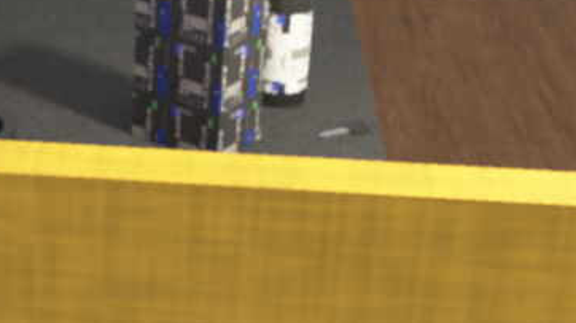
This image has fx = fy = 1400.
Between pixel (282, 15) and pixel (328, 241), the one closer to the camera is pixel (328, 241).
The camera is separated from the box near (201, 45) by 113.7cm.
The distance from the camera to the bottle near (288, 26) is 125.3cm.
Pixel (190, 37) has a depth from the camera of 114.0cm.
Pixel (285, 56) and the box near (201, 45) sit about 14.6cm from each other.
Measured from the camera, pixel (193, 40) is 114.0cm away.
The camera is separated from pixel (285, 56) by 126.6cm.
The distance from the camera to pixel (244, 53) comes out to 115.7cm.
